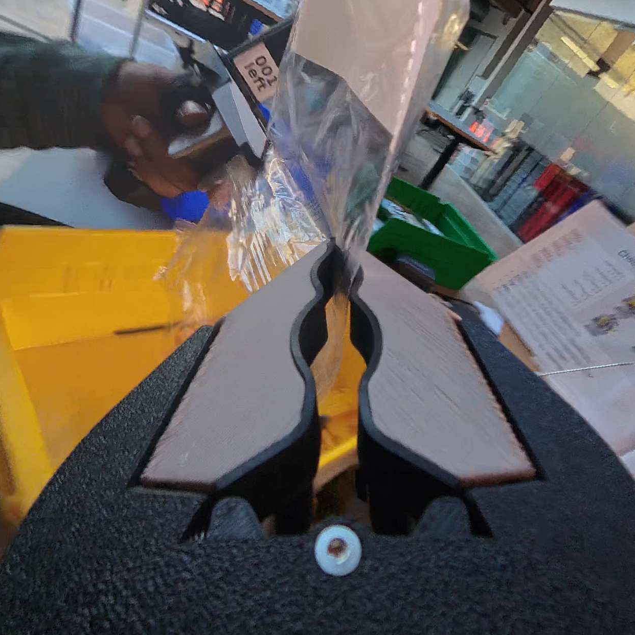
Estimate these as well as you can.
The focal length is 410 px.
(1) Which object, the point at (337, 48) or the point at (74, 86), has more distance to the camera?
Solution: the point at (74, 86)
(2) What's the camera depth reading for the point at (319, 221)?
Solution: 0.142 m
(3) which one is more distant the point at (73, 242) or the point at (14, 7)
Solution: the point at (14, 7)
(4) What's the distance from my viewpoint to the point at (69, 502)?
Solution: 0.066 m
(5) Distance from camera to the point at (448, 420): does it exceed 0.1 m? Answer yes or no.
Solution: no
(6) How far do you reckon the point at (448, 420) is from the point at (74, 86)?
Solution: 0.388 m
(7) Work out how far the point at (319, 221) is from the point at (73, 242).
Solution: 0.215 m
